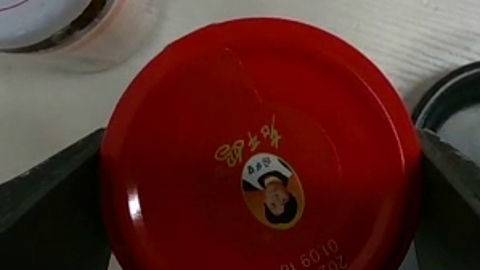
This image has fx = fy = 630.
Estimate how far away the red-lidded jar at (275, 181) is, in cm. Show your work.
Real span ~ 6.3 cm
Edges: (103, 181), (419, 181)
Span in the image = 419 - 103 = 316 px
Distance = focal length * real span / span in the image = 630 * 6.3 / 316 = 12.6 cm
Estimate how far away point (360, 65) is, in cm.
12.8
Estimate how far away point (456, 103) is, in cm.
25.5
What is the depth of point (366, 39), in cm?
26.6
